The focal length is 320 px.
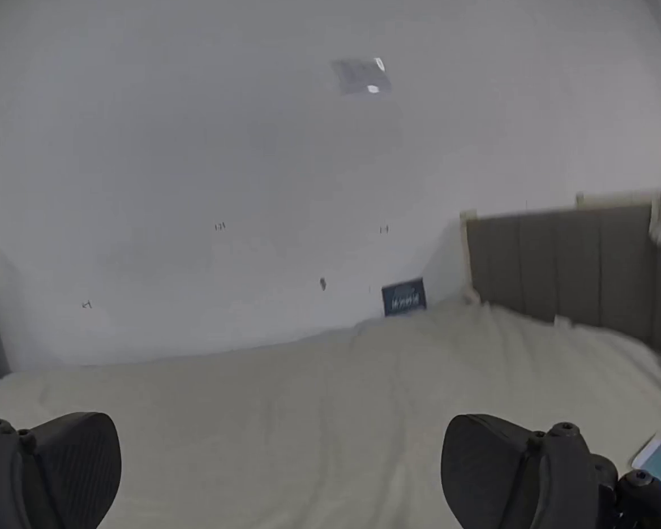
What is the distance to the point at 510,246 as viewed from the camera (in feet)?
3.010

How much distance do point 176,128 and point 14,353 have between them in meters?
1.343

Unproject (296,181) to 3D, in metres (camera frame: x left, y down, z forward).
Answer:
(0.120, -0.306, 1.162)

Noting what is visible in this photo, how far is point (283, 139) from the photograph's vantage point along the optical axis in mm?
1143

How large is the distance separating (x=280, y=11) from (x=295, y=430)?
1.510 meters

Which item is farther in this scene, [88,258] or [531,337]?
[88,258]

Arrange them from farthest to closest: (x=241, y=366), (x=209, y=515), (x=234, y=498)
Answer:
1. (x=241, y=366)
2. (x=234, y=498)
3. (x=209, y=515)

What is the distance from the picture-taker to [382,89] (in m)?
1.190

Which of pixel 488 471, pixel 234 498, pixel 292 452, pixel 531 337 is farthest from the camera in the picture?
pixel 531 337

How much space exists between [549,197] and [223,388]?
158.1cm

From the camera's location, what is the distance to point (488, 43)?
1244mm

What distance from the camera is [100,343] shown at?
1.065 m

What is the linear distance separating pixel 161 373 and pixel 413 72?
151.4 cm

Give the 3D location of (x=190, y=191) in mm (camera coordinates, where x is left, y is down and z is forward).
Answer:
(517, -276, 1102)

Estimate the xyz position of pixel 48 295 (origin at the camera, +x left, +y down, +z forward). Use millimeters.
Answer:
(1201, 139, 1018)

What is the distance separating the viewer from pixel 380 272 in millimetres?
1229

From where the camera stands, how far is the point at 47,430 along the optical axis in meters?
0.054

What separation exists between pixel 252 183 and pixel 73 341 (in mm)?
1025

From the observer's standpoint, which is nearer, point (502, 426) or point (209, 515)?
point (502, 426)

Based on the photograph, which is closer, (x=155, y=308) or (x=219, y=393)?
(x=219, y=393)

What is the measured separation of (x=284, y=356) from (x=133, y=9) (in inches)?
65.67

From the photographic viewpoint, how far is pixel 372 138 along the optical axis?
3.923 feet

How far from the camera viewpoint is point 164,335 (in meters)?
1.108
